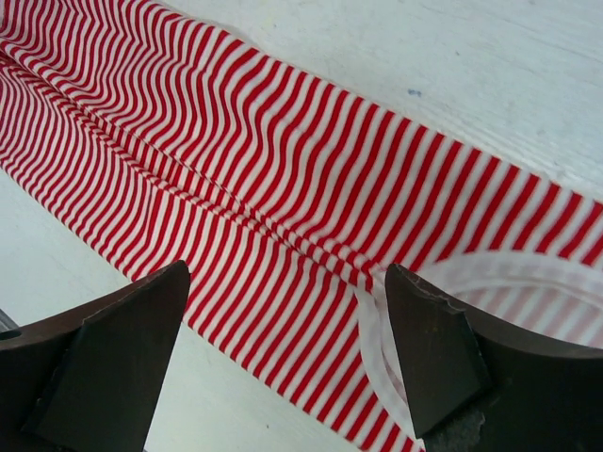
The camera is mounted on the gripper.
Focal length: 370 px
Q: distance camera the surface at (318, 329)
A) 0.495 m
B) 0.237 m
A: B
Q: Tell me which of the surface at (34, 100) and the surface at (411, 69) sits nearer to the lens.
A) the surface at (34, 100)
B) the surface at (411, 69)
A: B
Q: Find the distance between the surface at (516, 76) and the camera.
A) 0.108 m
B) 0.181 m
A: B
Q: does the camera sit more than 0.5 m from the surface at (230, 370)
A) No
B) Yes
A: A
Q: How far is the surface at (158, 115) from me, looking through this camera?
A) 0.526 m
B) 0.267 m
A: B
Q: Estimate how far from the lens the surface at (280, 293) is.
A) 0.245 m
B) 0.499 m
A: A
